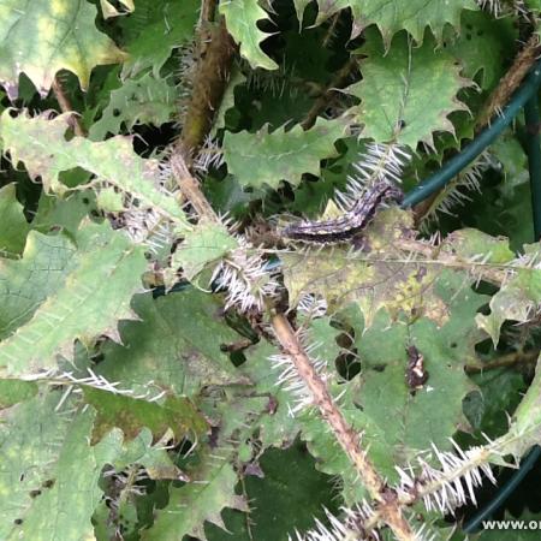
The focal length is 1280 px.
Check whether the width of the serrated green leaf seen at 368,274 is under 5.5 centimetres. Yes
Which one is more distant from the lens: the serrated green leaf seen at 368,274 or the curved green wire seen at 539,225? curved green wire
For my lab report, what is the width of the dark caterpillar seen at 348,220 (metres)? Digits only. 0.006
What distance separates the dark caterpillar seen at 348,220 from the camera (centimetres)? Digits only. 36.0
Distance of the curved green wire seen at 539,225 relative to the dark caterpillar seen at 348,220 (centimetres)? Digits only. 9.7
